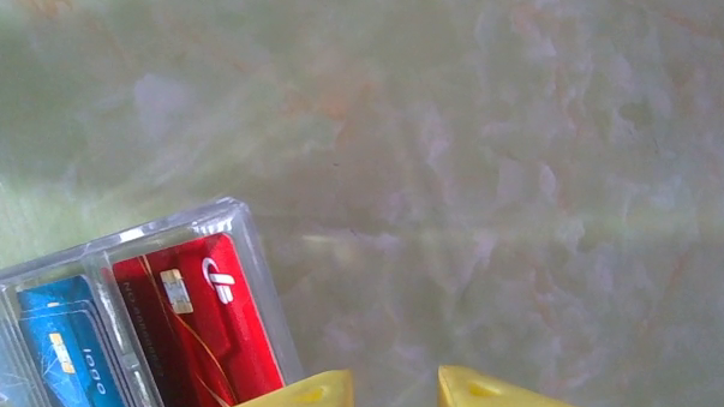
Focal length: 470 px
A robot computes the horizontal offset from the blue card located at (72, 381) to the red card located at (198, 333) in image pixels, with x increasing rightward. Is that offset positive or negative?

Positive.

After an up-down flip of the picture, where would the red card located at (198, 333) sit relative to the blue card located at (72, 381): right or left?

Right.

